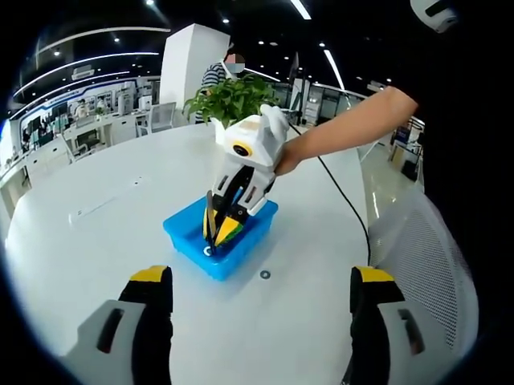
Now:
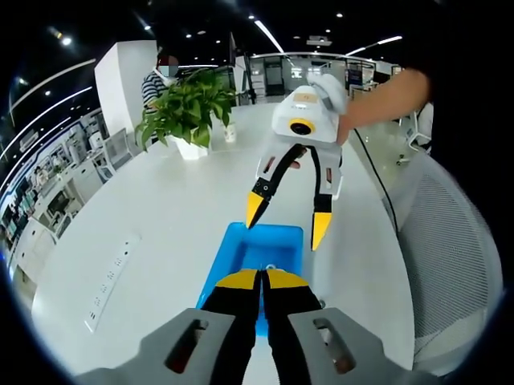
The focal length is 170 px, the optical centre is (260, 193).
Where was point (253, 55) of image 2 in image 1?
[315, 83]
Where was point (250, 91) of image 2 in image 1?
[298, 112]
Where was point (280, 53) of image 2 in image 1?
[341, 89]
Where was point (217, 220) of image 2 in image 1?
hidden
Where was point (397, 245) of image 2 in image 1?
[365, 267]
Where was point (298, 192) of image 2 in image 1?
[294, 194]
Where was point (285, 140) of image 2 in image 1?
moved
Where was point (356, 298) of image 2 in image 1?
[300, 289]
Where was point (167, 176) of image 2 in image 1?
[196, 149]
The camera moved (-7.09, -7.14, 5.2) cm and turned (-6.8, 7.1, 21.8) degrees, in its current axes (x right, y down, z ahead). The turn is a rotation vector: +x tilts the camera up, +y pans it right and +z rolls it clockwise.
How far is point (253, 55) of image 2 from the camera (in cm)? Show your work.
Same point in image 1: (315, 83)
Lens distortion: too large to triangulate
Depth: about 441.2 cm
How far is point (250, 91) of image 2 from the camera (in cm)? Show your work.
Same point in image 1: (298, 112)
Lens distortion: too large to triangulate
Depth: about 168.4 cm
